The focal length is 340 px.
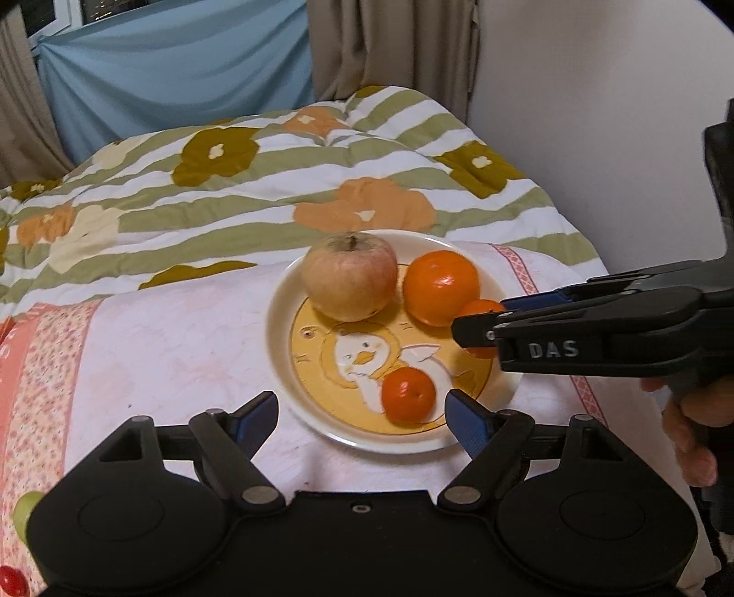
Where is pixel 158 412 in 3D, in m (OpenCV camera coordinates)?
(-0.161, 0.074, 0.231)

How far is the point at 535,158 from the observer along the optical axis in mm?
931

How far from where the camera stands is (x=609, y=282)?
0.524 feet

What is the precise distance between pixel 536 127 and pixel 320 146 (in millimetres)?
702

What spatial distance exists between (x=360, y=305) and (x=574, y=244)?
1.824ft

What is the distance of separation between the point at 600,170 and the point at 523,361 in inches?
35.83

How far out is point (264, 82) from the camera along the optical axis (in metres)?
1.10

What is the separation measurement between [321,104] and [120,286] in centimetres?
91.5

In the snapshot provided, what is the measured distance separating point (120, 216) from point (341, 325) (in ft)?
2.36

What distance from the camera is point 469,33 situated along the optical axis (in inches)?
35.33

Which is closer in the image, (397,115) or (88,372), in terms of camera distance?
(88,372)

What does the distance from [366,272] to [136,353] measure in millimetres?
220

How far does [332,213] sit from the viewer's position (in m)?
0.66

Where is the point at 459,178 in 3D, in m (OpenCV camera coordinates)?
(0.236, -0.338, 0.750)

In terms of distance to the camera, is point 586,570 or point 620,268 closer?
point 586,570

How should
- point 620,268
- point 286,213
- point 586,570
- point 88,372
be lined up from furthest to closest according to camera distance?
1. point 620,268
2. point 286,213
3. point 88,372
4. point 586,570

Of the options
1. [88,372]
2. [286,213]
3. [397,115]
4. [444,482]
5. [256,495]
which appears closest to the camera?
[256,495]

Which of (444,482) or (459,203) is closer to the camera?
(444,482)

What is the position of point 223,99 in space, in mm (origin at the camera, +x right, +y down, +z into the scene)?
(-558, -886, 1095)

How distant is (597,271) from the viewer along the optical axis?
1.786 feet

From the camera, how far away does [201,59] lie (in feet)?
3.06

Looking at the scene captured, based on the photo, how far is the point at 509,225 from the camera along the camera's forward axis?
0.62 m

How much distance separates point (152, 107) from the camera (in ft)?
3.29
